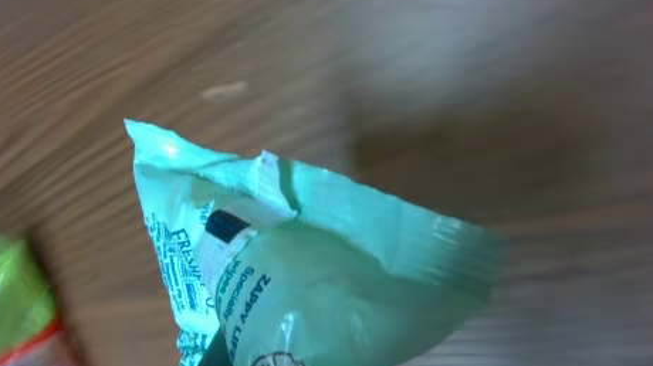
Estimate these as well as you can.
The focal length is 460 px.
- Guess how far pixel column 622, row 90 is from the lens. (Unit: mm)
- 176 mm
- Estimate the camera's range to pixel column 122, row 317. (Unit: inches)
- 10.9 in
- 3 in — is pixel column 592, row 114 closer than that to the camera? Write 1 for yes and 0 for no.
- 0
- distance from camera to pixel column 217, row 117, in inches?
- 8.9 in
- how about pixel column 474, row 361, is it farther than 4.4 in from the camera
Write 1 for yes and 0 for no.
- 1
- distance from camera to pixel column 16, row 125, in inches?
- 10.5 in
